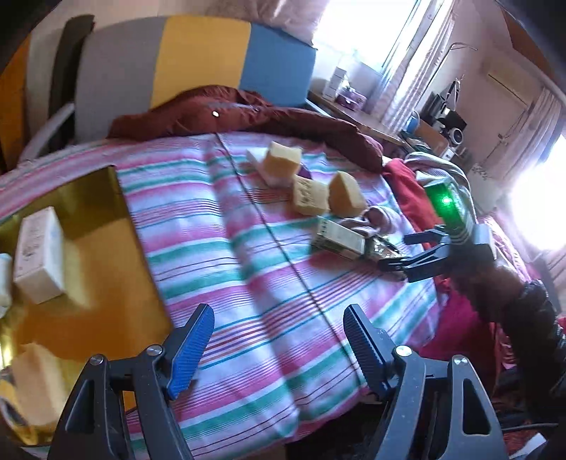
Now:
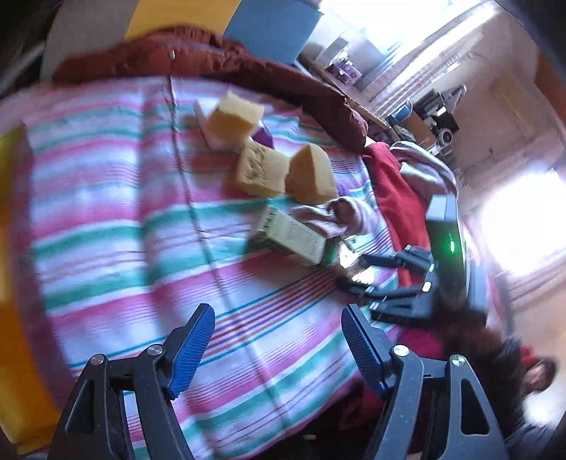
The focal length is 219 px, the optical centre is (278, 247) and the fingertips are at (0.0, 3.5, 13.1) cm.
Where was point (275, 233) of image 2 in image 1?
[330, 234]
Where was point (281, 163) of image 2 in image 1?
[322, 189]
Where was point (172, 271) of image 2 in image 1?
[263, 267]
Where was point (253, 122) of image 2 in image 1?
[297, 162]
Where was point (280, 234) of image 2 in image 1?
[333, 235]
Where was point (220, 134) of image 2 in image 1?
[275, 174]
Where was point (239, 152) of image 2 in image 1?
[290, 186]
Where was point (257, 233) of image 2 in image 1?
[316, 239]
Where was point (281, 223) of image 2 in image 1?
[333, 228]
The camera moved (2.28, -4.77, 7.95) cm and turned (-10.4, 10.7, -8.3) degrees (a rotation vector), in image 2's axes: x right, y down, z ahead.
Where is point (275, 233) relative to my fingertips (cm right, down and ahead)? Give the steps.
In image 1: (330, 234)
Lens distortion: small
Corrected for the turn = (330, 234) rotated by (10.4, -10.7, 8.3) degrees = (293, 199)
Shift in y = 199 − 233 = -34 px
Pixels from centre = 199 − 247 = -48 px
Depth = (focal length × move down − pixels from centre × move ahead) / shift = (219 × (-4.77) − (-48) × 7.95) / (-34) = (-1044.63 − (-381.6)) / (-34) = -663.03 / (-34) = 19.5 cm
Right of the camera = (x − centre x) × depth / focal length = (275 − 278) × 19.5 / 219 = -0.3 cm
Down from the camera = (y − centre y) × depth / focal length = (233 − 247) × 19.5 / 219 = -1.2 cm
From the fingertips = (right, down, depth) − fingertips = (-0.3, -1.2, 19.5) − (0.0, 3.5, 13.1) = (-0.3, -4.7, 6.4) cm
Would the fingertips close on that exact spot? no
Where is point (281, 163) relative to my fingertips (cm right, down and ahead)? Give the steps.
In image 1: (322, 189)
Lens distortion: too large to triangulate
Depth by eye ≈ 24.9 cm
Right of the camera ≈ 0.4 cm
Down from the camera ≈ -10.0 cm
From the fingertips = (right, down, depth) − fingertips = (0.4, -10.0, 24.9) − (0.0, 3.5, 13.1) = (0.4, -13.5, 11.8) cm
Would the fingertips close on that exact spot? no
